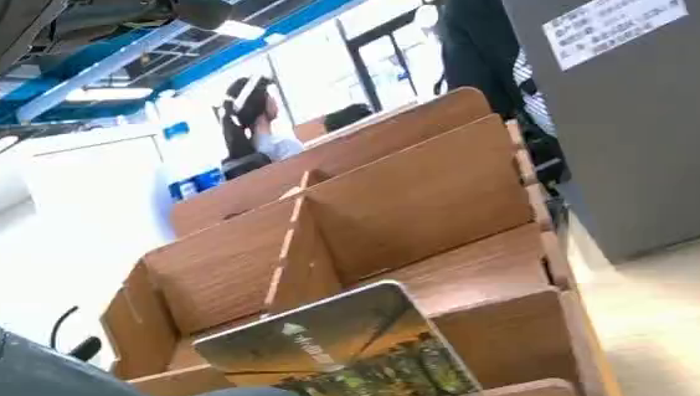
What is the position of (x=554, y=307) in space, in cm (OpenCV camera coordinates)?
(5.3, 2.9, 15.1)

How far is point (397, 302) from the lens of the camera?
0.367ft

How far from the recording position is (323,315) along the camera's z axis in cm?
11.6

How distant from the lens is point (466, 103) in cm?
26.2

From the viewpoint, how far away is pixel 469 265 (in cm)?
23.9

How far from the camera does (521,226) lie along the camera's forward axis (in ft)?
0.815

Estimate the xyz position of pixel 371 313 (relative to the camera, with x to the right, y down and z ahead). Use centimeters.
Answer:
(0.4, 2.4, 11.4)

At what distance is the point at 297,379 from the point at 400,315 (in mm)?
35

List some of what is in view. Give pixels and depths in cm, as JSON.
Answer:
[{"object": "card", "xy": [340, 348], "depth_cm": 12.4}]

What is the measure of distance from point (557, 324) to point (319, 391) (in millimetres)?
66

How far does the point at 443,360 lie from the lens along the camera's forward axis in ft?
0.416

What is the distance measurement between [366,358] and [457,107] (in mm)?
166

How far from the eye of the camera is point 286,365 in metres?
0.129

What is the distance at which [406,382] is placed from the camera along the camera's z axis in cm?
13.3
